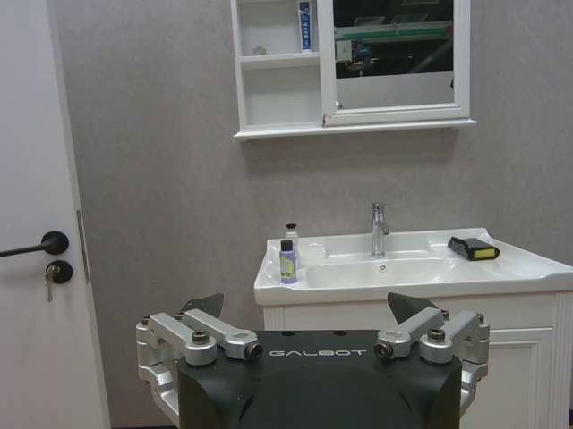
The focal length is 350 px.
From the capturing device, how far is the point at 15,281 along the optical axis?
744 millimetres

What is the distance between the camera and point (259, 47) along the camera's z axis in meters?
1.162

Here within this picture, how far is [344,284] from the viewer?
1.176 meters

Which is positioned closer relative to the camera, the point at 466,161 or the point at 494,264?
the point at 494,264

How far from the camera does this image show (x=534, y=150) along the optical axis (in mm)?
1244

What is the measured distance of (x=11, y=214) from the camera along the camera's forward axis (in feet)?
2.413

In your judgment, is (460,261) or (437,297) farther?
(460,261)

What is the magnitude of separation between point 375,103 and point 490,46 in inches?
18.11

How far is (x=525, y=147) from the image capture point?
4.078 ft

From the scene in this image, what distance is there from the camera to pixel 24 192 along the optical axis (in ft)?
2.402

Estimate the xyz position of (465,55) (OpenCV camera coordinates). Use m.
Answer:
(0.559, -0.518, 1.099)

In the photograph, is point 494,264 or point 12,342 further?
point 494,264

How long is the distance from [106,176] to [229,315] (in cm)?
68.9

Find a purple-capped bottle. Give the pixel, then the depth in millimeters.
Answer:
(287,260), 970 millimeters

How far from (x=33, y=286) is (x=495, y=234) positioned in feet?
4.696

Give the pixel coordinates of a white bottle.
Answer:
(291, 237)

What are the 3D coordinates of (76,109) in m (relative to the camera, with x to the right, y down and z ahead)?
(-0.753, -0.390, 1.231)

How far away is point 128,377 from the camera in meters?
1.393

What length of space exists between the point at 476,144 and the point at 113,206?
1.341 meters
